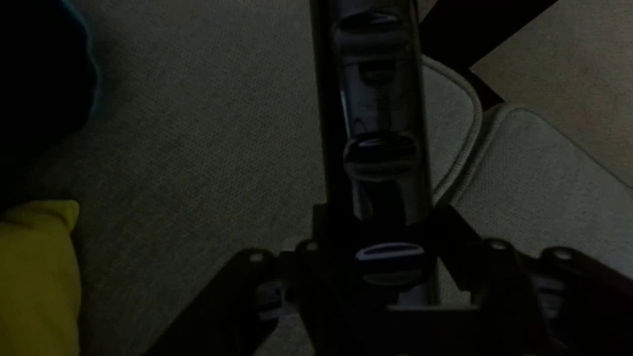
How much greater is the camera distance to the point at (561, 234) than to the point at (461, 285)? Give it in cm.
16.9
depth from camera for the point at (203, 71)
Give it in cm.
28.1
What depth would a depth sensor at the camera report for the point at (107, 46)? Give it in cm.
27.6
